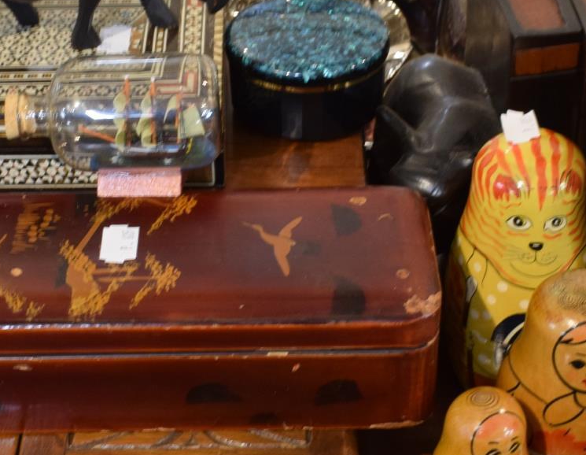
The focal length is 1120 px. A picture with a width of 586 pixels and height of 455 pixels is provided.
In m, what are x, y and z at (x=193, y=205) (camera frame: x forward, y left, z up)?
(0.67, 0.06, 0.01)

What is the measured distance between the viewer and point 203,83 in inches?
27.0

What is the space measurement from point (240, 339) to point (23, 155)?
0.20 m

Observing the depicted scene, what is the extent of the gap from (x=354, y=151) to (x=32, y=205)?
0.22m

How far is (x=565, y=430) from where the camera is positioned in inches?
24.5

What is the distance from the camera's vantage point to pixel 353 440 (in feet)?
2.10

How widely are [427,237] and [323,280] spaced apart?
7 centimetres

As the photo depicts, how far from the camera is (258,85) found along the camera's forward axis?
755 mm

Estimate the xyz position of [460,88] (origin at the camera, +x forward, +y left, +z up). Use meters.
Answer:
(0.73, -0.11, 0.09)

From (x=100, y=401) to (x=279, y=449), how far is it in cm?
10

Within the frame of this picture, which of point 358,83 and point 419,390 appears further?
point 358,83

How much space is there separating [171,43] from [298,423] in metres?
0.28

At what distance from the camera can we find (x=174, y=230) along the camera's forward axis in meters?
0.65

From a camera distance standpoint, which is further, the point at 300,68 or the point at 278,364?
the point at 300,68

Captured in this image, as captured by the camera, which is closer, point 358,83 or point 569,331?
point 569,331

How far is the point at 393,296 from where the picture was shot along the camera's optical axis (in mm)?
603

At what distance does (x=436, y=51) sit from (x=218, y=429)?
0.44m

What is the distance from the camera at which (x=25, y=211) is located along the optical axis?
0.67m

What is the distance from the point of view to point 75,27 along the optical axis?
0.74m

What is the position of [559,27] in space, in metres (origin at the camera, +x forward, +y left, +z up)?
(0.71, -0.17, 0.13)

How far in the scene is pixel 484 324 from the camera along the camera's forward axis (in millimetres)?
679
